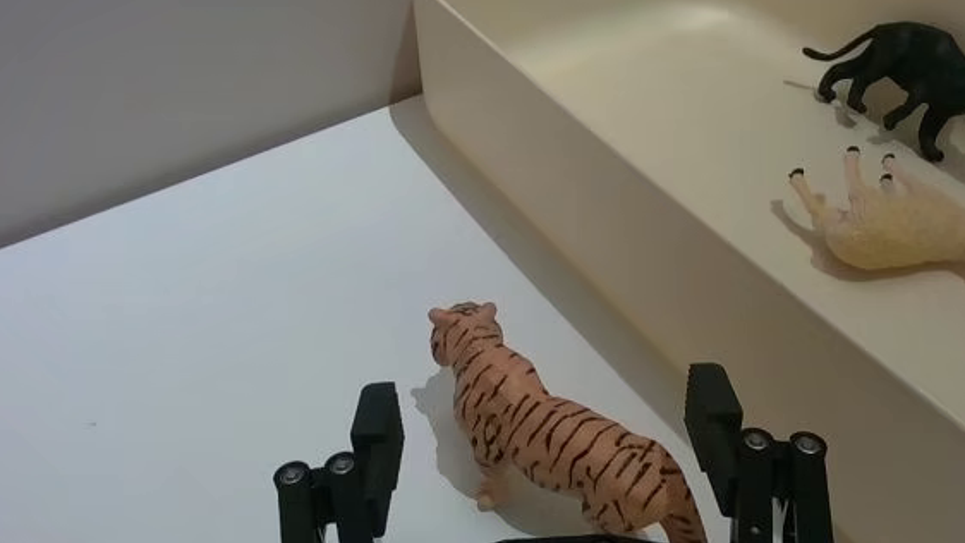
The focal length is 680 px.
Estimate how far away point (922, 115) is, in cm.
36.4
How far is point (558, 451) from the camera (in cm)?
16.9
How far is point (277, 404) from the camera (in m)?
0.224
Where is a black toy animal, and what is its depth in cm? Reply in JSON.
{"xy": [917, 54], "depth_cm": 33.7}
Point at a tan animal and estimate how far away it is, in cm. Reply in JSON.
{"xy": [570, 449], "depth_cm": 16.8}
